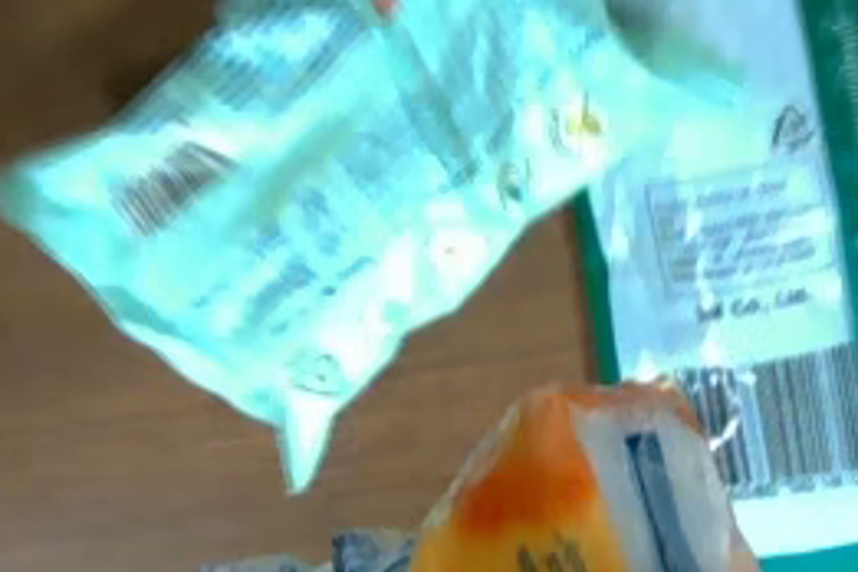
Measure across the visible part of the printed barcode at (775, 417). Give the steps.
Physical size ≈ 2.7 cm
Endpoints: (767, 363), (786, 487)
Size in the image = sqrt((786 - 767)^2 + (487 - 363)^2) = 125 px
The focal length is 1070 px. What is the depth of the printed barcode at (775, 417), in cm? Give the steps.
Depth = focal length * physical size / size in the image = 1070 * 2.7 / 125 = 23.1 cm
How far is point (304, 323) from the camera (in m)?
0.194
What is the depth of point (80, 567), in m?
0.236
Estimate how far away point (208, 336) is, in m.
0.197
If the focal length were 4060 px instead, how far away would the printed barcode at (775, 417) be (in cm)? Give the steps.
Depth = focal length * physical size / size in the image = 4060 * 2.7 / 125 = 87.7 cm
